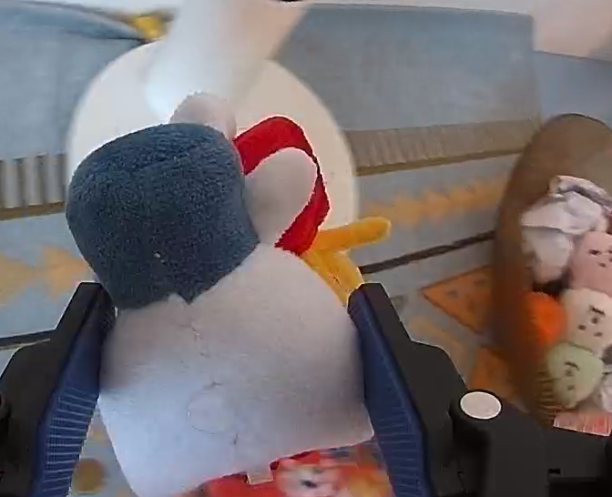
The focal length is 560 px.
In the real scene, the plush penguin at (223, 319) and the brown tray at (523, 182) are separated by 0.256 meters, point to point.
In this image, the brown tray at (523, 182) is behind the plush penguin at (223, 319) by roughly 0.208 meters.
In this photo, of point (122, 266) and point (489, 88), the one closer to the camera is point (122, 266).
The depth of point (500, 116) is 0.440 meters.
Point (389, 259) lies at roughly 0.333 meters from the camera.
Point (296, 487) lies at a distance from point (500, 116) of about 0.342 meters.
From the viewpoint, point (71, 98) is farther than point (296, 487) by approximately 0.038 meters.
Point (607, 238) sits 0.334 meters from the camera.
